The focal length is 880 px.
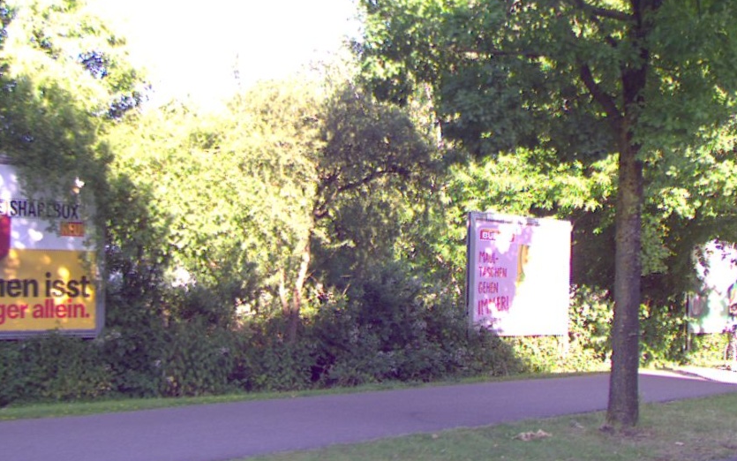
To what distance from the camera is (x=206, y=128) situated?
14.6 metres

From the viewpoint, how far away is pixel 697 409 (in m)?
12.8

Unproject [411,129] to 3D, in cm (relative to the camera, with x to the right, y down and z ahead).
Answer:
(70, -164, 1539)

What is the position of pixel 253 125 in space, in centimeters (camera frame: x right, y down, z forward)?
(-207, -179, 1579)

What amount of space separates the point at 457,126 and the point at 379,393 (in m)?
4.71

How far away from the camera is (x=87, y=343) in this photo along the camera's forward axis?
532 inches

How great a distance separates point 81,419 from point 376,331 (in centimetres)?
891

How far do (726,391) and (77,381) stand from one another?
35.8ft

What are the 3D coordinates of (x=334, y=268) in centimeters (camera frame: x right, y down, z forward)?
(-71, 75, 1780)

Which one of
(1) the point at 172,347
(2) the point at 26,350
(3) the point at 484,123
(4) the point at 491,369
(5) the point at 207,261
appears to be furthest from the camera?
(4) the point at 491,369

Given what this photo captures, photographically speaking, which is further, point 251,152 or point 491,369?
point 491,369

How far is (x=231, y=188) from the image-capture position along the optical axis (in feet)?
46.9

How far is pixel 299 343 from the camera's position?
16710mm

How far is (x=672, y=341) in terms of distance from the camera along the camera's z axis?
25142mm

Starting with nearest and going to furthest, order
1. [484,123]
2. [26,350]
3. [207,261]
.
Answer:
1. [484,123]
2. [26,350]
3. [207,261]

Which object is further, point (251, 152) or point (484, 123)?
point (251, 152)

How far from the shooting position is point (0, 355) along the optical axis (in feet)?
41.7

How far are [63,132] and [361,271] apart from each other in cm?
660

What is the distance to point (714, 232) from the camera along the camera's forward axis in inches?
1034

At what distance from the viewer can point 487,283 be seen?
837 inches

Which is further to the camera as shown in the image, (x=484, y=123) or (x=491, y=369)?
(x=491, y=369)

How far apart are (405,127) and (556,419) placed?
6.19 meters

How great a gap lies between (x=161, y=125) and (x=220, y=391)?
13.6ft
